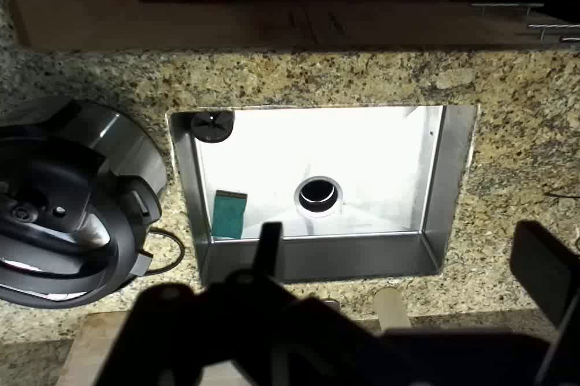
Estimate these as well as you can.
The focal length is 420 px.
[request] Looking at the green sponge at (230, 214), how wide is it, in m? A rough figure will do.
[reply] 0.07
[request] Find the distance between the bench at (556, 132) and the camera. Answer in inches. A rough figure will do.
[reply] 30
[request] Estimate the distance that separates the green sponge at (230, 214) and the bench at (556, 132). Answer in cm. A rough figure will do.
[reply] 66
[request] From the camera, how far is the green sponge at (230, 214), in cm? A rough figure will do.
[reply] 92
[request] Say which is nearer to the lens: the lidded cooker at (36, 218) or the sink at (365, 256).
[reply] lidded cooker
